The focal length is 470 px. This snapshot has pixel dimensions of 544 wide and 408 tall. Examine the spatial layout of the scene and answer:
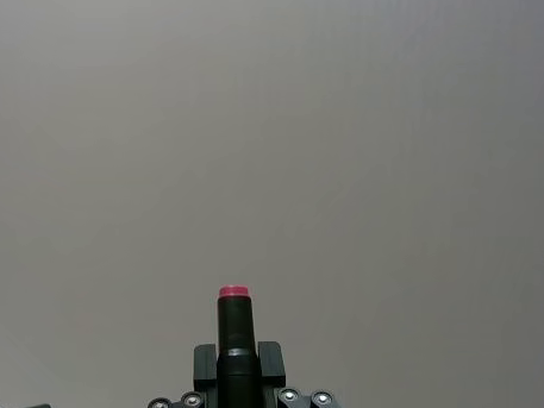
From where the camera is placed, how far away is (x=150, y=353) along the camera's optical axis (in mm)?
416

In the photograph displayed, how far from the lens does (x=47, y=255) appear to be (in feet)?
1.503

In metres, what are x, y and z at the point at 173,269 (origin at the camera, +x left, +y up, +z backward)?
(0.088, -0.058, -0.407)

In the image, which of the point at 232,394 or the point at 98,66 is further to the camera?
the point at 98,66

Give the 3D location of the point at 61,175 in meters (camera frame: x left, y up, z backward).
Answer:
(0.210, 0.029, -0.451)

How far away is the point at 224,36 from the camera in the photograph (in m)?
0.394

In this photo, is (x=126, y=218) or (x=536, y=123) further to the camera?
(x=126, y=218)

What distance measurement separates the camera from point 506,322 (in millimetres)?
317

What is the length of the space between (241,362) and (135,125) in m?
0.322

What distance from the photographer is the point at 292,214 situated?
1.211ft

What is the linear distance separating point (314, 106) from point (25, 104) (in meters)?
0.307

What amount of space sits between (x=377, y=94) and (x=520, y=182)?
0.364 feet

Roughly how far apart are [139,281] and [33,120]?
0.673 ft

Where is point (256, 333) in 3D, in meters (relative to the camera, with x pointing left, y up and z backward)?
(0.013, -0.106, -0.379)

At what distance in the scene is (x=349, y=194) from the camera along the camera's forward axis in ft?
1.160

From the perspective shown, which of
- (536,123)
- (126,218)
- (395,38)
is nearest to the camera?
(536,123)

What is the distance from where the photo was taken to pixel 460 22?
1.101 feet

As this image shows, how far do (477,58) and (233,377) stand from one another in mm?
283

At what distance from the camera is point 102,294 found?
43.5 cm

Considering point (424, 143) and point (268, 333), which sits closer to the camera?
point (424, 143)

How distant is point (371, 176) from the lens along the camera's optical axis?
34.8 cm

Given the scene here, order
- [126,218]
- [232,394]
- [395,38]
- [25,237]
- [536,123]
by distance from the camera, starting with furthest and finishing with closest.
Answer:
1. [25,237]
2. [126,218]
3. [395,38]
4. [536,123]
5. [232,394]

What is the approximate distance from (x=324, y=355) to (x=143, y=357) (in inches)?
6.73
